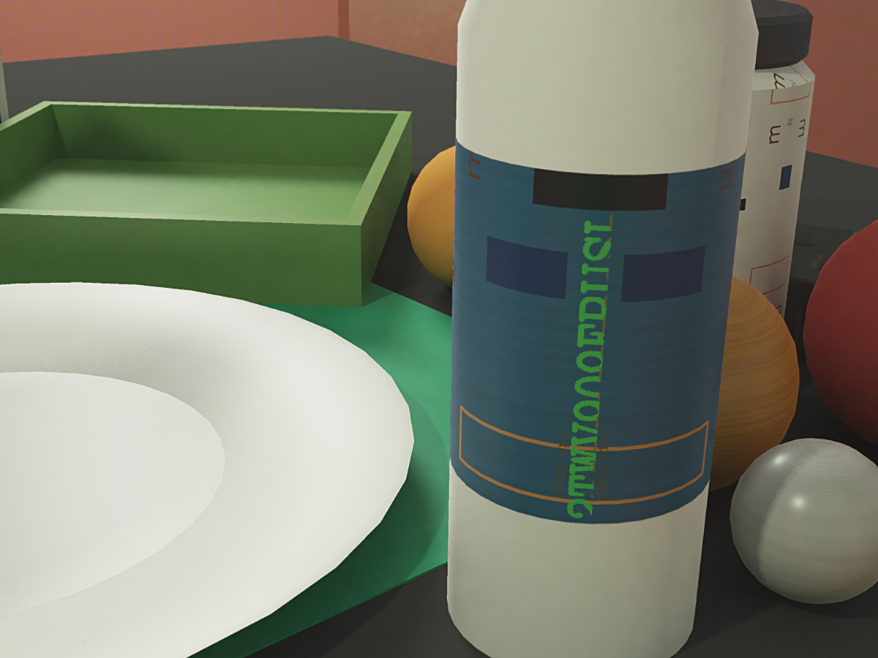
For the surface at (393, 77) and the ball @ (809, 520), whose distance to the camera is larger?

surface at (393, 77)

Distance of the tray @ (202, 180) from the lens? I need it in centimeters.

64.6

Next: the surface at (174, 404) or the surface at (574, 583), which is closer to the camera?

surface at (574, 583)

